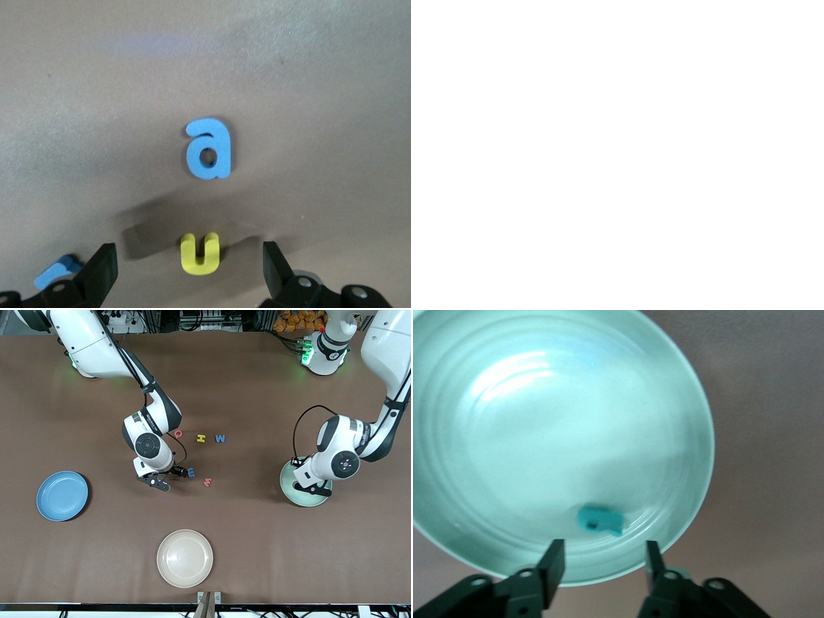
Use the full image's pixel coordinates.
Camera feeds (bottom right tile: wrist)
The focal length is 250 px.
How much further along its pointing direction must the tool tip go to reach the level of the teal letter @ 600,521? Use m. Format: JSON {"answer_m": 0.022}
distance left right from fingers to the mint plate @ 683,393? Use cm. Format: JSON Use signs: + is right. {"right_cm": 4.6}
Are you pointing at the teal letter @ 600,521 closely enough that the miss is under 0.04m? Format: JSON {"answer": true}
